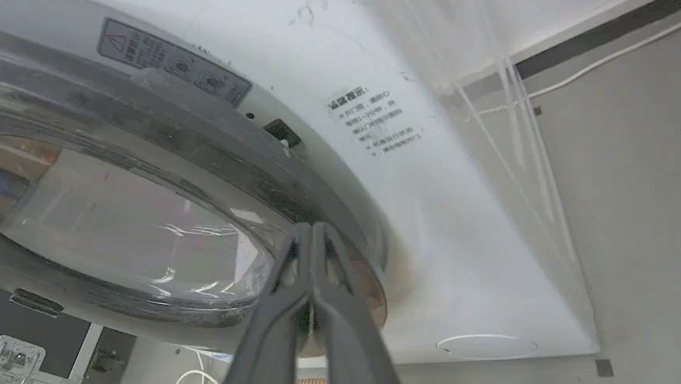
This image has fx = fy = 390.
Q1. Along the viewing direction, how far away is the spot at pixel <571, 294>? Report lengths in cm. Answer in a sentence.
A1. Measured from the camera, the spot at pixel <571, 294> is 35.4 centimeters away.

Q2. Report the depth value at the spot at pixel <429, 378>. Report lengths in cm. Answer in a sentence.
A2. The distance between the lens and the spot at pixel <429, 378> is 58.6 centimeters.

Q3. closest to cam between the spot at pixel <424, 244> and the spot at pixel <146, 135>? Answer in a sentence.
A3. Depth-wise, of the spot at pixel <424, 244> and the spot at pixel <146, 135>, the nearer is the spot at pixel <146, 135>.

Q4. Guess how far the spot at pixel <476, 231> is from the lens. Report lengths in cm. Answer in a sentence.
A4. The spot at pixel <476, 231> lies at roughly 26.3 centimeters from the camera.

Q5. Which is at a greater distance from the camera, the spot at pixel <444, 141> or the spot at pixel <307, 13>? Answer in a sentence.
A5. Ranking the spot at pixel <444, 141> and the spot at pixel <307, 13> by depth, the farther comes out as the spot at pixel <444, 141>.

Q6. Q: distance between the spot at pixel <444, 141> and the spot at pixel <146, 135>? Report lengths in cm. Answer in a sentence.
A6. The distance of the spot at pixel <444, 141> from the spot at pixel <146, 135> is about 14.1 centimeters.

